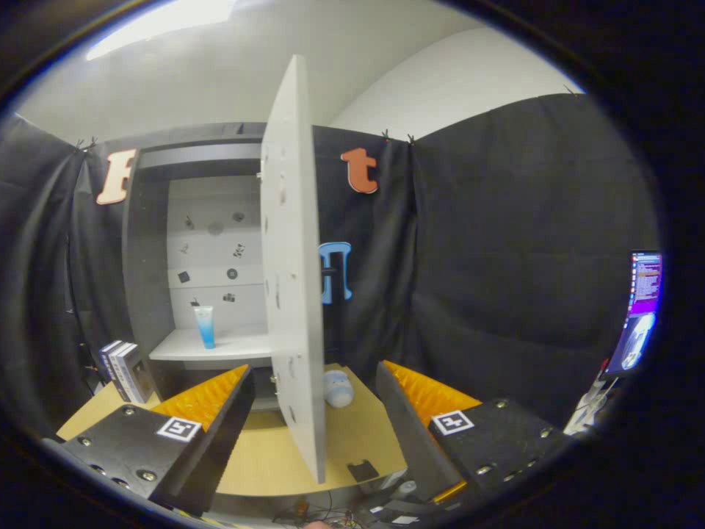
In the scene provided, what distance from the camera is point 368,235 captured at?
3.449ft

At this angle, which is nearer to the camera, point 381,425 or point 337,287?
point 381,425

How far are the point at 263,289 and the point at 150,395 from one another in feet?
2.228

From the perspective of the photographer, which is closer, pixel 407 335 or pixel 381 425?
pixel 381 425

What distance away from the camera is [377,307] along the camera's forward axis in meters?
1.073

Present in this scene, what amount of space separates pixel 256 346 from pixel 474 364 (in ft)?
2.786

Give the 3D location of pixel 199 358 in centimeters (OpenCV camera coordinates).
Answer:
(-35.1, 25.5, 43.9)

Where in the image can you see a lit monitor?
(644, 308)

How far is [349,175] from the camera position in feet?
3.289

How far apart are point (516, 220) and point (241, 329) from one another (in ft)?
3.470

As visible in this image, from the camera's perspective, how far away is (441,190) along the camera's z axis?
1018 mm

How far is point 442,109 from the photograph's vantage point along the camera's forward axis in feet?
3.353

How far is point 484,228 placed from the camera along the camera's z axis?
856mm

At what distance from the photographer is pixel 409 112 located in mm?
1229

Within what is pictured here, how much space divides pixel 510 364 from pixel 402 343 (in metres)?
0.593

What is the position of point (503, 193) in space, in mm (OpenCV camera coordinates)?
(600, -316, 769)

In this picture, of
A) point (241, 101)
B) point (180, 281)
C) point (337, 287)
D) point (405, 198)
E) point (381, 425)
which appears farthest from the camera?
point (241, 101)

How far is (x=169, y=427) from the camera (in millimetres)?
49
